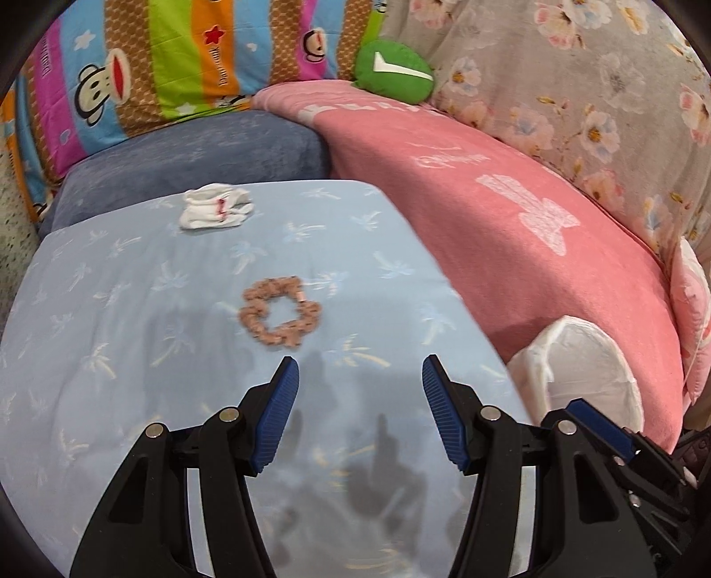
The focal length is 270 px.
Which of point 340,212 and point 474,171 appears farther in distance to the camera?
point 474,171

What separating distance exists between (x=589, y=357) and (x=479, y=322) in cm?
21.3

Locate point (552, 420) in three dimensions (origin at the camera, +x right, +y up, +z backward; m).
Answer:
(0.091, -0.062, -0.096)

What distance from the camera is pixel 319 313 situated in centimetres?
25.4

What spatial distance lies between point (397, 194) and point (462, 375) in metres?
0.382

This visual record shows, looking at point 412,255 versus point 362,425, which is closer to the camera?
point 362,425

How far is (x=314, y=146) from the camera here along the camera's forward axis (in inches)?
24.70

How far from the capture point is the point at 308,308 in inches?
9.40

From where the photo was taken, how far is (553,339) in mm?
266

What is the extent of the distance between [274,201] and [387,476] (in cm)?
35.6

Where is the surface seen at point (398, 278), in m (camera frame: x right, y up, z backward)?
(0.042, 0.014, -0.307)

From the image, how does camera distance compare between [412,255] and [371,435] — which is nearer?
[371,435]

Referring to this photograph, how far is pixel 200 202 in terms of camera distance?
295 millimetres

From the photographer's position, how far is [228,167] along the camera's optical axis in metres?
0.502

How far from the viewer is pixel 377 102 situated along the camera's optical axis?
0.753 meters

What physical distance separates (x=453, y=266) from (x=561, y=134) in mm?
749

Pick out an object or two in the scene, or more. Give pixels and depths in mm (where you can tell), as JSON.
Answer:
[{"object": "brown fabric scrunchie", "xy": [280, 314], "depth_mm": 245}, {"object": "floral cover", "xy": [600, 89]}, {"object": "pink blanket", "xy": [511, 222], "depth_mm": 377}, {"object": "white lined bin", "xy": [573, 323], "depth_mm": 296}, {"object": "green cushion", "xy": [393, 71], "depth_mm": 851}, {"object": "dark blue cushion", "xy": [187, 165], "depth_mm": 441}]

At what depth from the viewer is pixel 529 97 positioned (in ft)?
2.126
